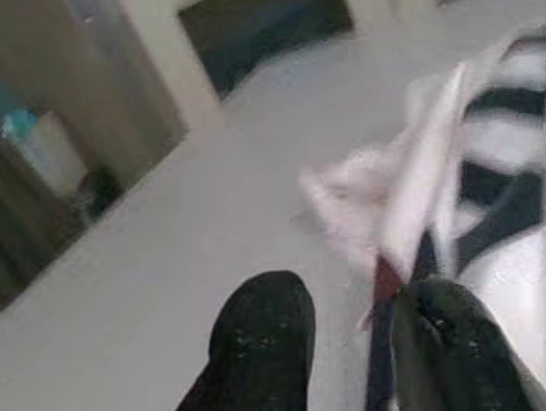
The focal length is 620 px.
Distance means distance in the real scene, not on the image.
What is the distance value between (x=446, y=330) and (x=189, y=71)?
36.96 inches

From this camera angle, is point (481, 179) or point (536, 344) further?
point (481, 179)

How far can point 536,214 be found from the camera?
20.1 centimetres

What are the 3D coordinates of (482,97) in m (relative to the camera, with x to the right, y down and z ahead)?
(0.098, -0.050, 0.290)

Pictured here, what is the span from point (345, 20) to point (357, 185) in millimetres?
674

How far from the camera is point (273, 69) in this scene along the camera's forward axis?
789mm

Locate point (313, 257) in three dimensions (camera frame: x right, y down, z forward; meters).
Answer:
(0.022, 0.028, 0.329)

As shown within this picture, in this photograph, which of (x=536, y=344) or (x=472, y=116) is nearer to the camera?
(x=536, y=344)

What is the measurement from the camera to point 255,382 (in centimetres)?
6.9

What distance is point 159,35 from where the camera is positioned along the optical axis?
0.952m

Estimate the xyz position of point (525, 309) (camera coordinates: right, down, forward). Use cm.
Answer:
(7.3, 3.0, 17.3)

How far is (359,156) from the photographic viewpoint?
0.397 meters

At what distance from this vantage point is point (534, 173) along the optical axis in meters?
0.220

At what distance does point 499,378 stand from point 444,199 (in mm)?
190

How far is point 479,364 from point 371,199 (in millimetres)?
296

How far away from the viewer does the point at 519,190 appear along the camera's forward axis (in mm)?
218

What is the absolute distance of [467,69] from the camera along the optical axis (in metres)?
0.336

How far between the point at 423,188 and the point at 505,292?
0.094 metres

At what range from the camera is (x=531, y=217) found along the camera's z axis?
202 mm
